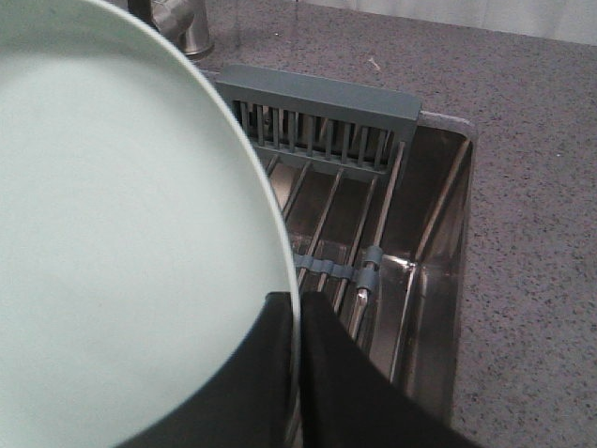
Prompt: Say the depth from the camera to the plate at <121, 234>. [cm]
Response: 14.7

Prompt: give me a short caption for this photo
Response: a pale round plate held up close in front of a kitchen sink with a rack in it.

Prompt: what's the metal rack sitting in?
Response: the rack sits in a sink set into the speckled countertop.

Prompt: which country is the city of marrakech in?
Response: morocco

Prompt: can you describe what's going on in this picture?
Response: a big pale round plate fills the left side, close to the camera. behind it there's a sink with a metal rack and a grey slotted piece in it, all set in a speckled brownish-grey countertop. part of a shiny metal fixture shows at the top left.

